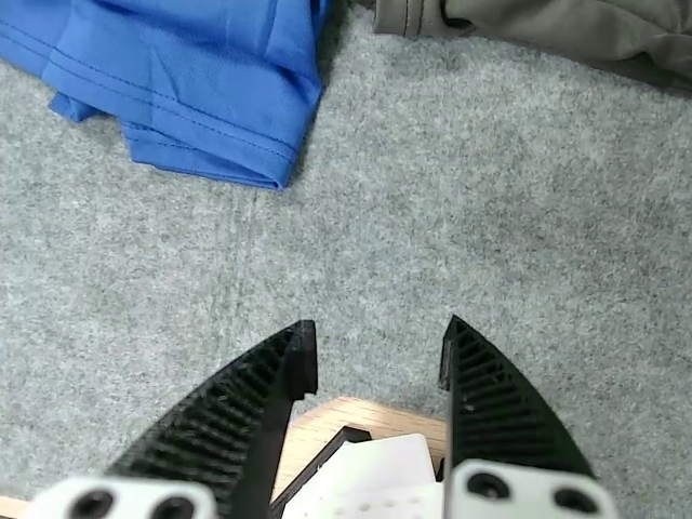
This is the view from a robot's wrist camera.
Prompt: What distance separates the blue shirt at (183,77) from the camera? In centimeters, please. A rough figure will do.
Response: The blue shirt at (183,77) sits about 21 cm away.

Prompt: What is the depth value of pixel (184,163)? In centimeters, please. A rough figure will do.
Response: About 23 cm from the camera.

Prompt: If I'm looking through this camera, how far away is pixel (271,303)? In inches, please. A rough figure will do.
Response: The camera is 9 in from pixel (271,303).

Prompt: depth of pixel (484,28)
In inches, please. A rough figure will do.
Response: Somewhere near 8 in.

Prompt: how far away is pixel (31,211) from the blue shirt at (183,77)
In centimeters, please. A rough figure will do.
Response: Around 11 cm.

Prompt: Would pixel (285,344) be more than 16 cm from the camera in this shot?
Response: no

